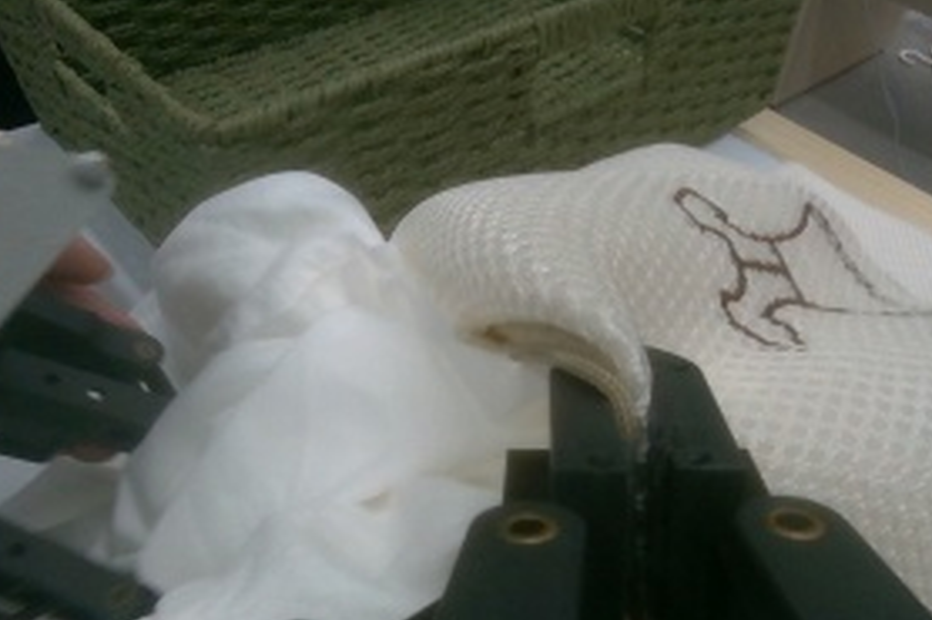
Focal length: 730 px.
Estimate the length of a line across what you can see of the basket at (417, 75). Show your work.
Actual size ~ 42.1 cm
Edges: (31, 98), (766, 98)
Size in pixels = 766 - 31 = 735 px
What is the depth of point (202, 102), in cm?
43.4
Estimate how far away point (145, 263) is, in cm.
34.9
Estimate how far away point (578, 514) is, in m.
0.078
